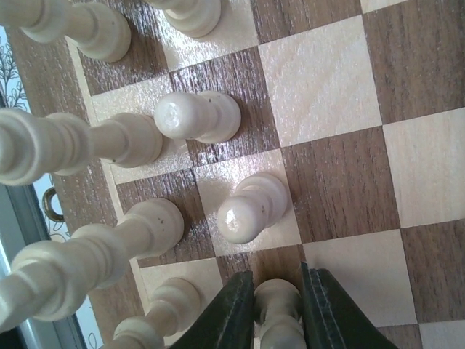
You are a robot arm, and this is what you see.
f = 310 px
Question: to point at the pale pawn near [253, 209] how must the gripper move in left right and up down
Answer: left: 0.7 cm, then up: 3.4 cm

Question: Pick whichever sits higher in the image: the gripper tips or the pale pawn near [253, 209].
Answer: the pale pawn near [253, 209]

